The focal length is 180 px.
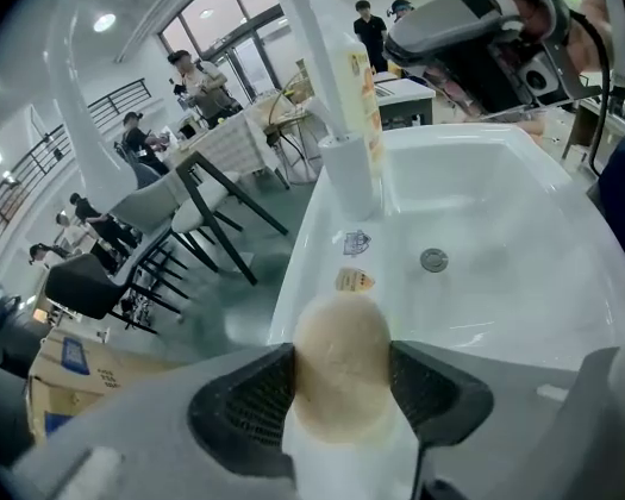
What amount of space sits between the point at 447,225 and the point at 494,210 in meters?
0.126

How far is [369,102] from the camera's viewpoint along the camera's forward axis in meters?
0.232

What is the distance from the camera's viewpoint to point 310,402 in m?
0.078

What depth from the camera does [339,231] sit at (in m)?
0.246

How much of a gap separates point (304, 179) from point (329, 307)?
1518 mm

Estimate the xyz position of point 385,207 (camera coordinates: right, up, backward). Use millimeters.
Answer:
(111, 67, -261)

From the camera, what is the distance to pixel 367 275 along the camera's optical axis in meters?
0.197

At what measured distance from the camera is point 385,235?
8.84 inches

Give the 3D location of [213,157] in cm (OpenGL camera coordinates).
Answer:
(-76.7, 70.1, -124.1)

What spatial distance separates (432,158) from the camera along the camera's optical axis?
0.320 m

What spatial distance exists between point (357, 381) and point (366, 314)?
0.034m

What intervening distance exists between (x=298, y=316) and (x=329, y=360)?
4.05 inches

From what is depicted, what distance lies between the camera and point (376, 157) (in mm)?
287

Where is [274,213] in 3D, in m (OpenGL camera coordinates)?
(-0.275, 0.260, -1.286)

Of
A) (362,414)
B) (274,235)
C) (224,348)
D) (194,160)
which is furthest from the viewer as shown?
(274,235)

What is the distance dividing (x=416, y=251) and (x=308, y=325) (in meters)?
0.348

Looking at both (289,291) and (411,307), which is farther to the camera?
(411,307)

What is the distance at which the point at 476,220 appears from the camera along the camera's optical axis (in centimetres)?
31.7

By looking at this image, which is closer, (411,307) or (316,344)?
(316,344)

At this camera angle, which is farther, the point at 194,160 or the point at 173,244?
the point at 173,244

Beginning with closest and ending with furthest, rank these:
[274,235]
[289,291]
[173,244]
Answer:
[289,291] < [274,235] < [173,244]

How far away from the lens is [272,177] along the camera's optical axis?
1.677 m

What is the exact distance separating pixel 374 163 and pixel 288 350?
0.311 meters
